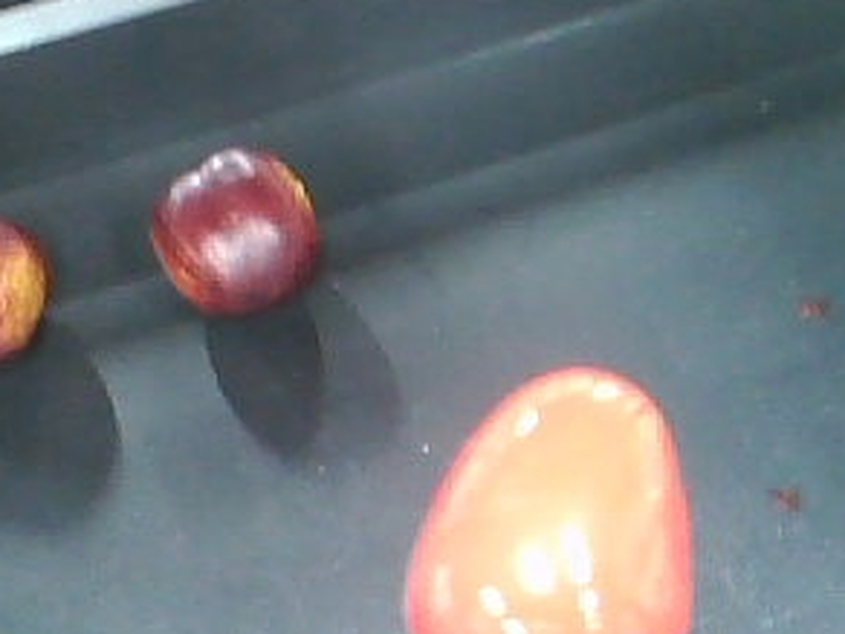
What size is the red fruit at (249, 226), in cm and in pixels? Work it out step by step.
Real size ≈ 6.1 cm
Edges: (162, 264), (311, 200)
Size in pixels = sqrt((311 - 162)^2 + (264 - 200)^2) = 162 px
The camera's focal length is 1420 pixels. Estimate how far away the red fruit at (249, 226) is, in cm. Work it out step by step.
Distance from the camera = focal length * real size / size in pixels = 1420 * 6.1 / 162 = 53.5 cm
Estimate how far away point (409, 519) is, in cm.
50.9
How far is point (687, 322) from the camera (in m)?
0.559
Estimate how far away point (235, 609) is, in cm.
49.0
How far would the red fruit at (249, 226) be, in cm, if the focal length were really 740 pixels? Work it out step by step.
Distance from the camera = focal length * real size / size in pixels = 740 * 6.1 / 162 = 27.9 cm
